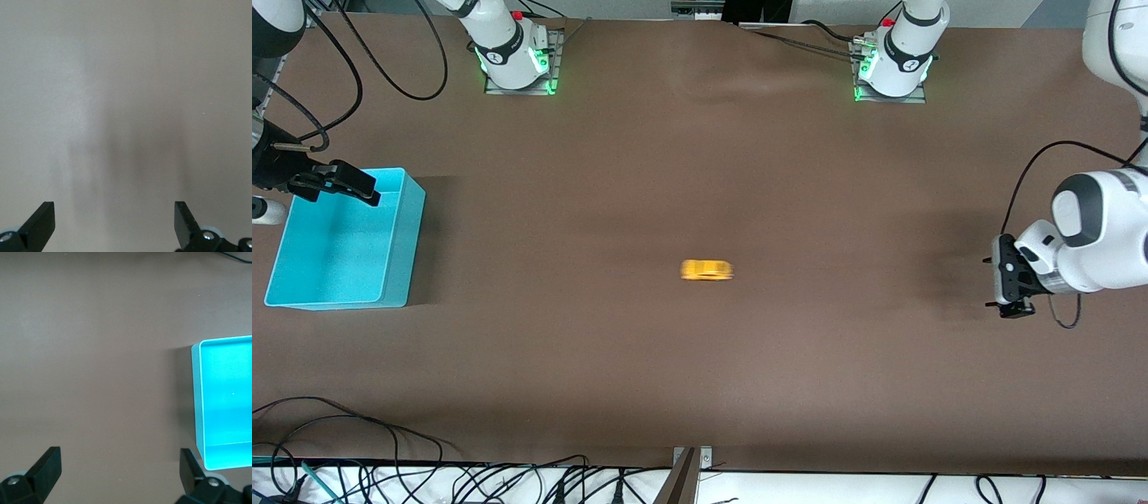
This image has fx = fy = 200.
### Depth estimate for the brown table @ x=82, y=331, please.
I'd say 55.9 cm.

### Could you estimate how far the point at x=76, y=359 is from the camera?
Looks like 57.0 cm.

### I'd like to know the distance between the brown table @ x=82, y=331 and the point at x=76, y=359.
7.8 cm

